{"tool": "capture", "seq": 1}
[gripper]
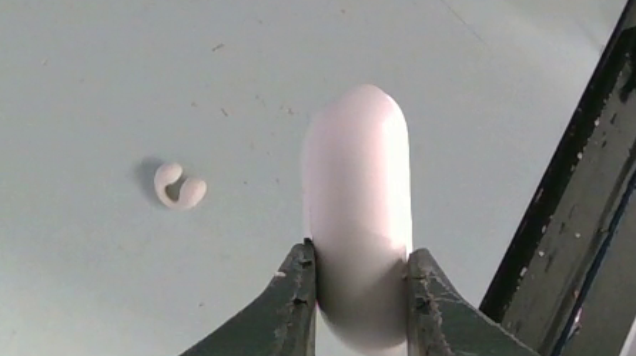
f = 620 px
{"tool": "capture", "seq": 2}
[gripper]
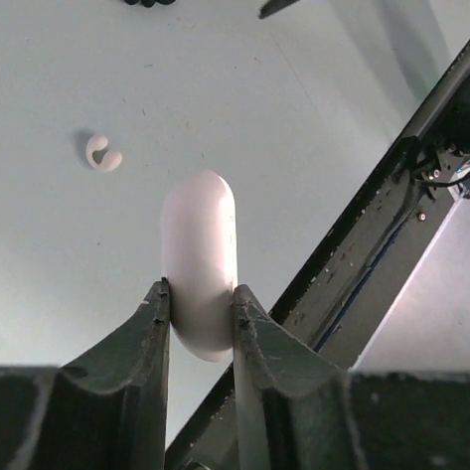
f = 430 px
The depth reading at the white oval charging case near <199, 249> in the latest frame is fourteen centimetres.
